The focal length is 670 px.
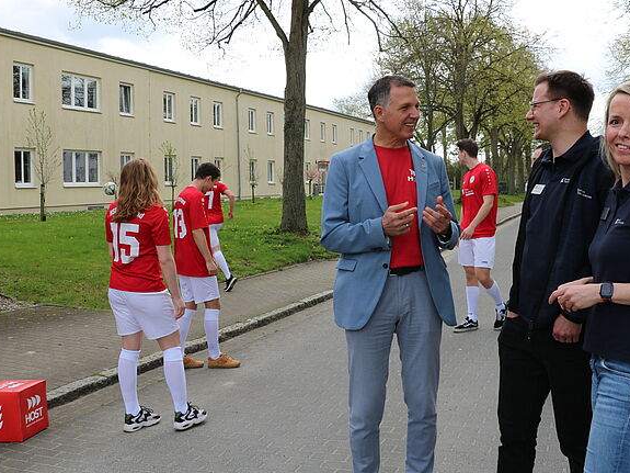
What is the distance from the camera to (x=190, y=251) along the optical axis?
6.69 meters

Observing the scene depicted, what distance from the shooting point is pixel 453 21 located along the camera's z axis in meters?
31.5

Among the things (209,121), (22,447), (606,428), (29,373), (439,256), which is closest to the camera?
(606,428)

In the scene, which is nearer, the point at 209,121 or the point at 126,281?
the point at 126,281

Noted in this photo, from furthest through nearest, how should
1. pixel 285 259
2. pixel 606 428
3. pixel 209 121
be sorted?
pixel 209 121
pixel 285 259
pixel 606 428

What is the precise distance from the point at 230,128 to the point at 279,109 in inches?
280

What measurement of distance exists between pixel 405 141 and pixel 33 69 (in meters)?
29.1

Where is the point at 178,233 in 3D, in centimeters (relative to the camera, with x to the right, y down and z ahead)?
(-135, -3, 666)

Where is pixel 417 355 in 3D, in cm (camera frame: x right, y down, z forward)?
(53, 61, 342)

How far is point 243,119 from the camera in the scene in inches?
1777

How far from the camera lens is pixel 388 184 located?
3501mm

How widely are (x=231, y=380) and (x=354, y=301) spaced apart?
132 inches

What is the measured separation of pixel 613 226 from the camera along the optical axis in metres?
2.44

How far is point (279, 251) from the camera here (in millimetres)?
15803

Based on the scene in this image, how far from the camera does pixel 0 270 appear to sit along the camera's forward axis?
1203 cm

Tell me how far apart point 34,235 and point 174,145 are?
21662 mm

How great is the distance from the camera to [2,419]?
4868mm

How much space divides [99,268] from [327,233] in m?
10.5

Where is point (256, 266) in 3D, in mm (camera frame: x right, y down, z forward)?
(-1229, 627, 14277)

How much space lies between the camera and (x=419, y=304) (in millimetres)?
3412

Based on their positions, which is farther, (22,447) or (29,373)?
(29,373)

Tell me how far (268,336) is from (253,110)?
129ft

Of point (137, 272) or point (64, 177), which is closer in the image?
point (137, 272)
